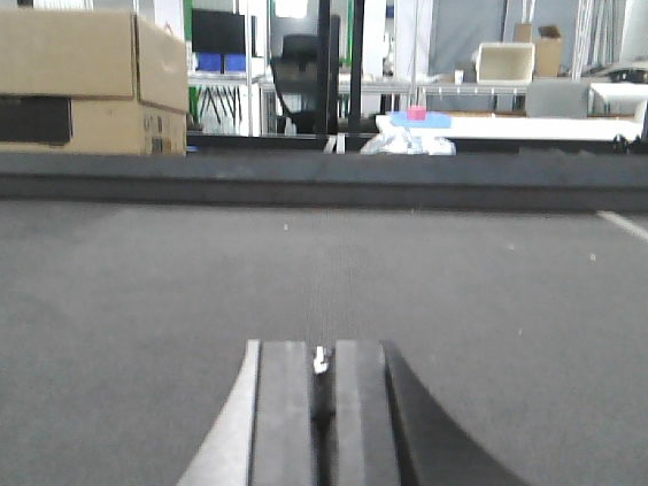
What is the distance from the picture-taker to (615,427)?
380mm

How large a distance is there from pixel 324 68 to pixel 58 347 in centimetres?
143.7

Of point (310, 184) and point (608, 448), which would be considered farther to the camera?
point (310, 184)

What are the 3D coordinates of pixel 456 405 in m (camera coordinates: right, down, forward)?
(0.092, 0.113, 0.401)

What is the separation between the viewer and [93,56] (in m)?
0.85

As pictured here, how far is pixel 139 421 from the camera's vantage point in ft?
1.24

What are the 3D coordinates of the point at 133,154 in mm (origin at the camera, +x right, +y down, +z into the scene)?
(-292, -136, 871)

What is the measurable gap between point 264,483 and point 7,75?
959 mm

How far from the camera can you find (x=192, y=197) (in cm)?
88.8

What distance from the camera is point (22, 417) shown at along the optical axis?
380mm

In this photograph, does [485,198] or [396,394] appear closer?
[396,394]

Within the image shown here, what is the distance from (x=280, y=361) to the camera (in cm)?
10.6

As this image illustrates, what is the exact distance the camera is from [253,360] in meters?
0.11

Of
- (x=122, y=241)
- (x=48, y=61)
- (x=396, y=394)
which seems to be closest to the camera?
(x=396, y=394)

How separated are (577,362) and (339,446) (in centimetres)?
42.3

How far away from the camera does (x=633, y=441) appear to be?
367 mm

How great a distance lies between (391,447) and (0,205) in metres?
0.94

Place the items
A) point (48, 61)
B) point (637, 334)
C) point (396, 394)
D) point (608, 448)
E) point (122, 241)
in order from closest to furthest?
point (396, 394), point (608, 448), point (637, 334), point (122, 241), point (48, 61)

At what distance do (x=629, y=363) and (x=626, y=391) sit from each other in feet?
0.15

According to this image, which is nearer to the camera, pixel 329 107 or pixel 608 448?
pixel 608 448

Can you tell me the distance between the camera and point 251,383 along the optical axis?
0.334ft

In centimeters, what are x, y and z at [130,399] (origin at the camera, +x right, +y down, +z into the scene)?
(-13.5, 10.9, 40.1)

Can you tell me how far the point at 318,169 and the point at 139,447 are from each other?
0.57 meters
